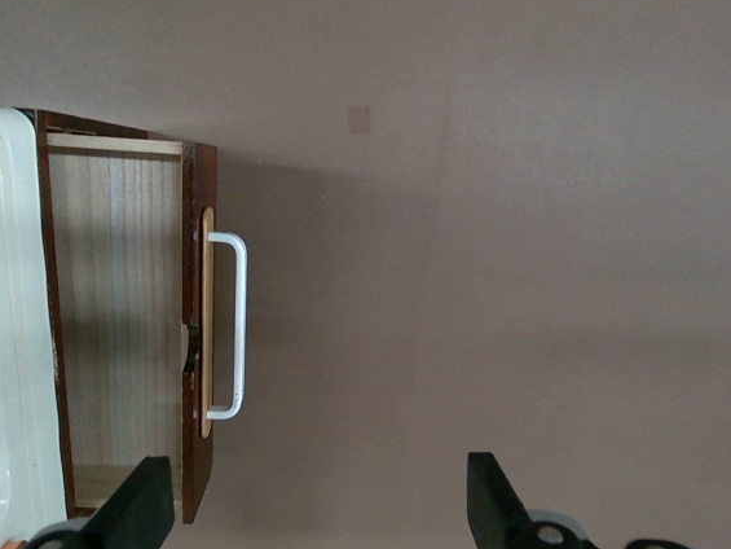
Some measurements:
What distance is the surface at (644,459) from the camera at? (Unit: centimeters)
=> Close to 66.4 cm.
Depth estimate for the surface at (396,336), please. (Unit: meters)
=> 0.610 m from the camera.
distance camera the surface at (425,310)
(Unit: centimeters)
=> The camera is 60.4 cm from the surface at (425,310).
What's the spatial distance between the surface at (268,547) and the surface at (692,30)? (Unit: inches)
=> About 31.6 in.
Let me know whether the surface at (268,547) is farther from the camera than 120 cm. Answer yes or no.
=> No.
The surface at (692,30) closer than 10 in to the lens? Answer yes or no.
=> No.
